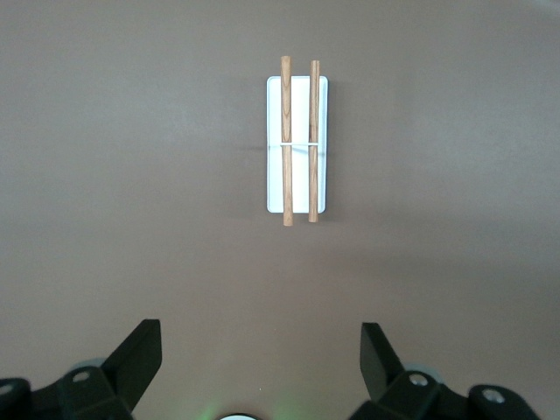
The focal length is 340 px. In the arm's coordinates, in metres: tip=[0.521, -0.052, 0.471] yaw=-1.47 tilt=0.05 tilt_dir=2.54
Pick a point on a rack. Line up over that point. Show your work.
Rack: pixel (297, 141)
Where the gripper would land: (283, 225)
Gap right in the picture ~ 0.023 m
Gap up in the picture ~ 0.128 m
Picture right, in the arm's axes = (cos(yaw), sin(yaw)) = (cos(-1.47), sin(-1.47)) = (0.101, -0.995)
Picture up, in the arm's axes = (-sin(yaw), cos(yaw)) = (0.995, 0.101)
Move = gap right * picture right + gap up * picture up = 0.023 * (0.101, -0.995) + 0.128 * (0.995, 0.101) = (0.130, -0.010) m
Target = tip + move = (0.521, -0.052) + (0.130, -0.010) = (0.651, -0.062) m
Distance to move = sqrt(0.130**2 + (-0.010)**2) = 0.130 m
Lined up to begin with (within 0.02 m)? 0.130 >= 0.02, so no
